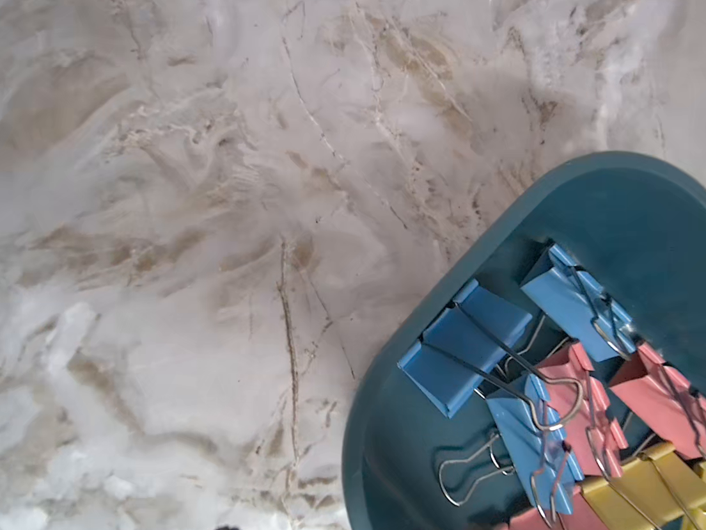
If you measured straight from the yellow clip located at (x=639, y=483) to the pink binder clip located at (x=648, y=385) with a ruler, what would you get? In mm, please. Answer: 41 millimeters
